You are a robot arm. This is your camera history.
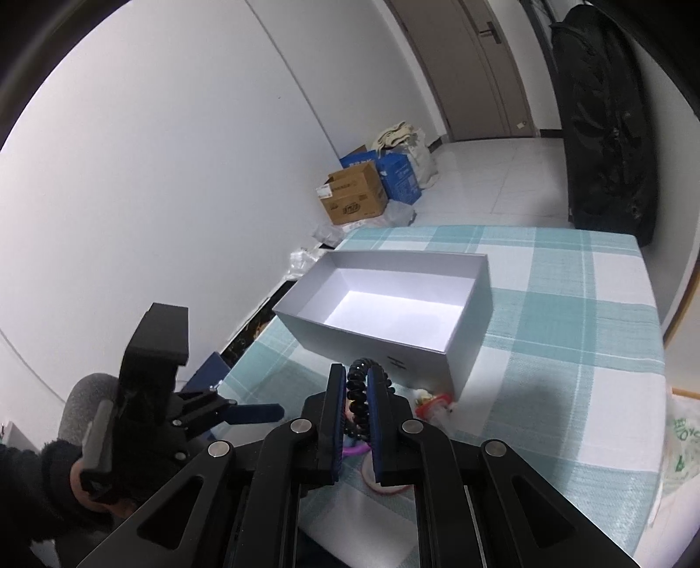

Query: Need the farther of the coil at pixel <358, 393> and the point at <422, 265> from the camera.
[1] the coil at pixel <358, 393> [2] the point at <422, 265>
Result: 2
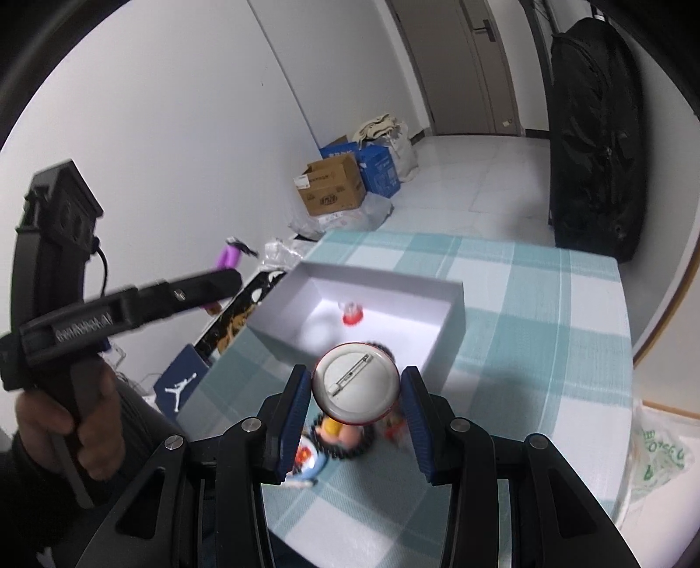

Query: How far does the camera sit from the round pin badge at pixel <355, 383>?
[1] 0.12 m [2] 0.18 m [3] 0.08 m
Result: 1
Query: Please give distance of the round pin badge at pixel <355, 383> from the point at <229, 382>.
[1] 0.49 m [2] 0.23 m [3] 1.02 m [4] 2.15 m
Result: 2
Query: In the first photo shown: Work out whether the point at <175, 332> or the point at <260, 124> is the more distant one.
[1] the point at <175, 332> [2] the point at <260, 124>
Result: 2
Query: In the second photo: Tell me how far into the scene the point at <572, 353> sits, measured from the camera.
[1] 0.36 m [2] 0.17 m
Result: 2
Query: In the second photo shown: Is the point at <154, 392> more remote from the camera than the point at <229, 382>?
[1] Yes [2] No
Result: 1
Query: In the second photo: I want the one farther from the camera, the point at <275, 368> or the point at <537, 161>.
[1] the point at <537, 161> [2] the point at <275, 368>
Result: 1
